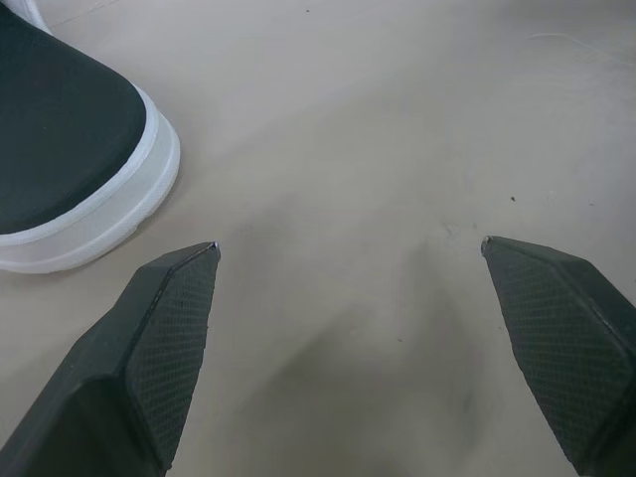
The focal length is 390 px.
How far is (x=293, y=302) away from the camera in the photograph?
0.122 meters

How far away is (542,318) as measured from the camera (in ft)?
0.250

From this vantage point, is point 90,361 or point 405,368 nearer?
point 90,361

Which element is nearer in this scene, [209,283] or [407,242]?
[209,283]

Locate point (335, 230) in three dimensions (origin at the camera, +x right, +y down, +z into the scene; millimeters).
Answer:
(6, -3, 136)

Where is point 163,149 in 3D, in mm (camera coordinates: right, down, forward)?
(-53, -31, 134)

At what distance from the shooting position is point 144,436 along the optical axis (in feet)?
0.200

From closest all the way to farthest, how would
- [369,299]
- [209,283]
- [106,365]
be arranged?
[106,365]
[209,283]
[369,299]

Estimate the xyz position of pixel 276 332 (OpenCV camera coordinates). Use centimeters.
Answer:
(-1.3, 2.8, 11.6)

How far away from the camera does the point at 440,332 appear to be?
116mm

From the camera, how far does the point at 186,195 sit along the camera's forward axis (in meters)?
0.145

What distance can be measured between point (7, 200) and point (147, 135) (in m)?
0.044

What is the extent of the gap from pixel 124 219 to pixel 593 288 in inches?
4.98

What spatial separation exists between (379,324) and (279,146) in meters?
0.080

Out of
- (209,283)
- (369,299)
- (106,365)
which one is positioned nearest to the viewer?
(106,365)

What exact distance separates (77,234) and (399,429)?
4.33 inches

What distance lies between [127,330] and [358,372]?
0.069m

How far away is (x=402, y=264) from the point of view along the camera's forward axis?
129 mm

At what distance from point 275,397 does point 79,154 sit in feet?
0.310

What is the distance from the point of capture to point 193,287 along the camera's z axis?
8.2cm

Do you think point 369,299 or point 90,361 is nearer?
point 90,361

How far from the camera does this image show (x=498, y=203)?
0.141 metres

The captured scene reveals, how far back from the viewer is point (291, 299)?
0.401 ft
